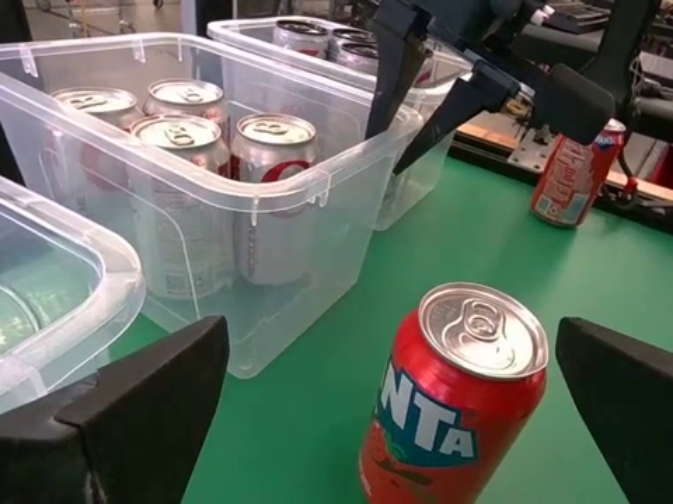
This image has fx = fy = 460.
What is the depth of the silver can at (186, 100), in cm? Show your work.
True size ~ 5.7 cm
Edges: (149, 90), (227, 112)
Apparent size = sqrt((227 - 149)**2 + (112 - 90)**2) = 81 px
Depth = focal length * true size / apparent size = 460 * 5.7 / 81 = 32.4 cm
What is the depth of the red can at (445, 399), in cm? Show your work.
True size ~ 5.8 cm
Edges: (383, 380), (524, 424)
Apparent size = sqrt((524 - 383)**2 + (424 - 380)**2) = 148 px
Depth = focal length * true size / apparent size = 460 * 5.8 / 148 = 18.0 cm
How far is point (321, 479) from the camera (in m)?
0.244
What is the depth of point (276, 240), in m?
0.229
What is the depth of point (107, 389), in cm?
6.8
